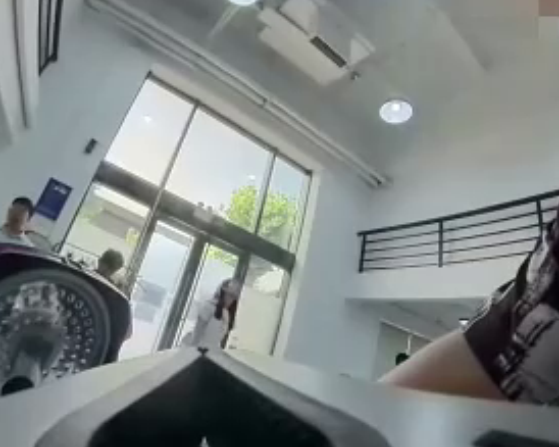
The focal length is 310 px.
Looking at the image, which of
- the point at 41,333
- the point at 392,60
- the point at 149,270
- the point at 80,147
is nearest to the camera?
the point at 41,333

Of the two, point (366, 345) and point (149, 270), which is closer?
point (149, 270)

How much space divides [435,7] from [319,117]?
2671 mm

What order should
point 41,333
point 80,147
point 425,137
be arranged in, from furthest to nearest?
point 425,137
point 80,147
point 41,333

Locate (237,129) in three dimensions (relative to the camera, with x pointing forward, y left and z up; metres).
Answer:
(5.178, 0.684, 1.632)

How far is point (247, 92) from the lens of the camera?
4731 millimetres

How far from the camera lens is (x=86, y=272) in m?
0.381

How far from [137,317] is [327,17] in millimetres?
4813

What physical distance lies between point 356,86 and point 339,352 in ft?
15.749

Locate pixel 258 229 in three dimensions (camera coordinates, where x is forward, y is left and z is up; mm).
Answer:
(5114, 344, -103)

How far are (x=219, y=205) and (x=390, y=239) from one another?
10.646 feet

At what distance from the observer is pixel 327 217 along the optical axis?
5.855m

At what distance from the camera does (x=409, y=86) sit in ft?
17.654

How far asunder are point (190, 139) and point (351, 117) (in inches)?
136.19

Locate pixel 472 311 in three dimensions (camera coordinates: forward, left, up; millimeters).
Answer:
(5365, -3495, -1568)

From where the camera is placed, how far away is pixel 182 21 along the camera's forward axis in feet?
13.735

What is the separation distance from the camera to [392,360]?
656.8 centimetres

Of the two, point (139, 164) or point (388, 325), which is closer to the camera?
point (139, 164)

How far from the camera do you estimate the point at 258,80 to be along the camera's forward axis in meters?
4.853

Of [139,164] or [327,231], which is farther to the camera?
[327,231]

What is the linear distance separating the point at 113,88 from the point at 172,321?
3.370 meters

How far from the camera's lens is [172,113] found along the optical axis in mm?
4368

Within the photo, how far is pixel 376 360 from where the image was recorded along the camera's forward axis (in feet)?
20.319
